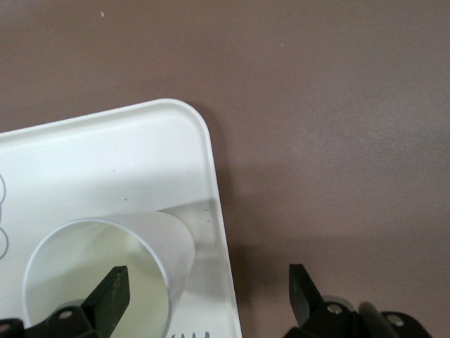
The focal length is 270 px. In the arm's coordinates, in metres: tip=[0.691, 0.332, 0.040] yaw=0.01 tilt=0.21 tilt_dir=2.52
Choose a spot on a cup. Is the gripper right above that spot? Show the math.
Cup: at (71, 260)
Spot straight below the gripper: (219, 251)
Error right in the image ≈ -0.082 m
Error up in the image ≈ 0.006 m, after correcting for the viewing angle (in raw pixels, the point is below the landing spot)
Image right, in the arm's axes = (cos(yaw), sin(yaw)) = (cos(0.01), sin(0.01)) = (1.000, 0.010)
Image up, in the arm's axes = (-sin(yaw), cos(yaw)) = (-0.010, 1.000)
Move = error right · image right + error up · image up = -0.082 · (1.000, 0.010) + 0.006 · (-0.010, 1.000) = (-0.082, 0.005) m
New position = tip + move = (0.691, 0.332) + (-0.082, 0.005) = (0.609, 0.337) m
Distance to move = √((-0.082)² + 0.005²) = 0.082 m
Lined up (within 0.02 m)? 0.082 ≥ 0.02, so no
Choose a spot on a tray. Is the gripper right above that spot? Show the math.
Tray: at (139, 158)
Spot straight below the gripper: (219, 251)
Error right in the image ≈ -0.061 m
Error up in the image ≈ 0.070 m
Image right, in the arm's axes = (cos(yaw), sin(yaw)) = (cos(0.01), sin(0.01)) = (1.000, 0.010)
Image up, in the arm's axes = (-sin(yaw), cos(yaw)) = (-0.010, 1.000)
Move = error right · image right + error up · image up = -0.061 · (1.000, 0.010) + 0.070 · (-0.010, 1.000) = (-0.062, 0.069) m
New position = tip + move = (0.691, 0.332) + (-0.062, 0.069) = (0.629, 0.401) m
Distance to move = √((-0.062)² + 0.069²) = 0.093 m
Lined up (within 0.02 m)? 0.093 ≥ 0.02, so no
